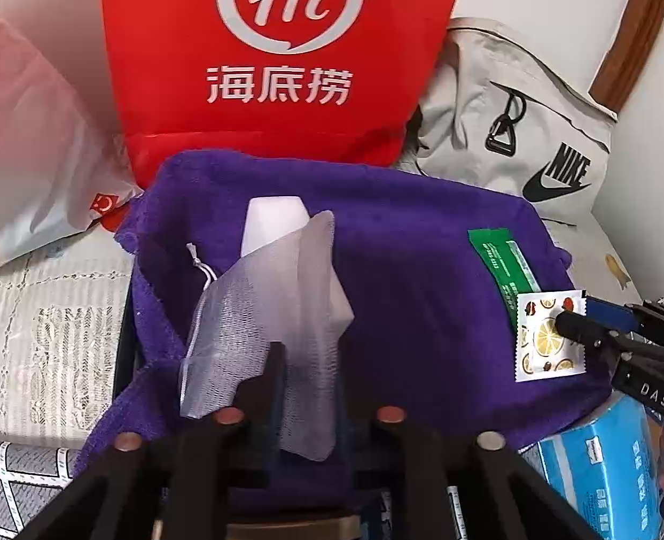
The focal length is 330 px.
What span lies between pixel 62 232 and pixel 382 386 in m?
0.236

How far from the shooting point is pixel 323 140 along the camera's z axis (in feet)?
0.778

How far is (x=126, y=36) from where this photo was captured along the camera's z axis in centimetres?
12.9

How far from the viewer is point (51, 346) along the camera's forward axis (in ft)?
0.472

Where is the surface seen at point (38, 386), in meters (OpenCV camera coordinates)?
(-0.173, 0.071, 0.127)

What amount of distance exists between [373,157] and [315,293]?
17.0 centimetres

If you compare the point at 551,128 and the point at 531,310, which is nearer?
the point at 531,310

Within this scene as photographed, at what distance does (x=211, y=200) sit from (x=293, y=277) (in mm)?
116

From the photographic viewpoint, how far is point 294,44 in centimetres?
16.8

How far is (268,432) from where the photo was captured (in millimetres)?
76

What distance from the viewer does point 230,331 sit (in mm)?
139

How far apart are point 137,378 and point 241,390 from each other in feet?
0.216

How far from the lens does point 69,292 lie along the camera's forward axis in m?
0.167

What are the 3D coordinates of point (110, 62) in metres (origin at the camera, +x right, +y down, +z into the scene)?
(-0.135, -0.131, 0.139)

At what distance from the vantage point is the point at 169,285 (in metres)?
0.164

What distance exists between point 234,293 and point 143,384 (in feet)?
0.197

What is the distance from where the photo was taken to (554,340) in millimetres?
203

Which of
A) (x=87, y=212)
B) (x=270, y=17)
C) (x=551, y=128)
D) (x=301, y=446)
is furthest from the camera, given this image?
(x=551, y=128)

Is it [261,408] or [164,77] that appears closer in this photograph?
[261,408]

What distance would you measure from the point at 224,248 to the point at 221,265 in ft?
0.045

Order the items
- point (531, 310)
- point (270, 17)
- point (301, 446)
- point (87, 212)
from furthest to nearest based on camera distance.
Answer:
1. point (531, 310)
2. point (87, 212)
3. point (270, 17)
4. point (301, 446)

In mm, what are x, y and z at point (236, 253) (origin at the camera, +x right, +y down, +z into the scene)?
(-63, -11, 209)

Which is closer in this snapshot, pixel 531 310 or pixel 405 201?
pixel 531 310
